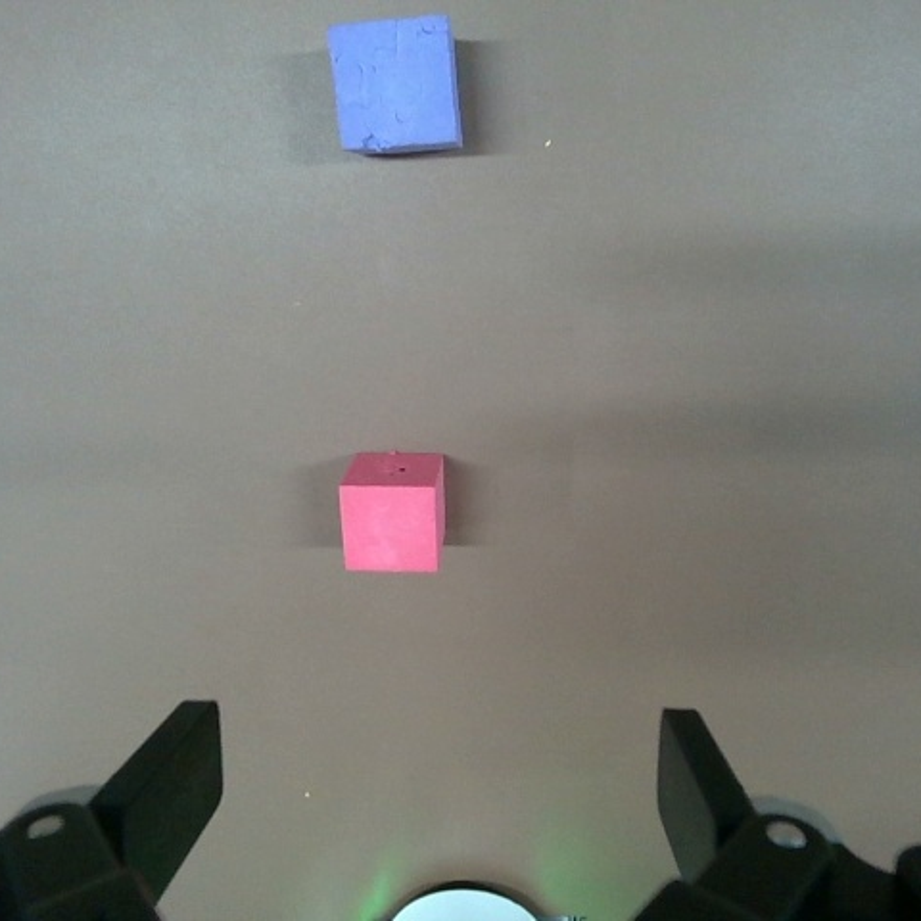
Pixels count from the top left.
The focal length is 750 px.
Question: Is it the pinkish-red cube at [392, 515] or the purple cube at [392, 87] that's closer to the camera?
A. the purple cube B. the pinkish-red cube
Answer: A

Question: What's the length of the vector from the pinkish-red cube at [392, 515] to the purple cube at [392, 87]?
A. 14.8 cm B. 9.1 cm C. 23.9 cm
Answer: C

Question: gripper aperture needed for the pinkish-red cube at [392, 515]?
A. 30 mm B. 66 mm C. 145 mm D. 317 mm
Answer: B

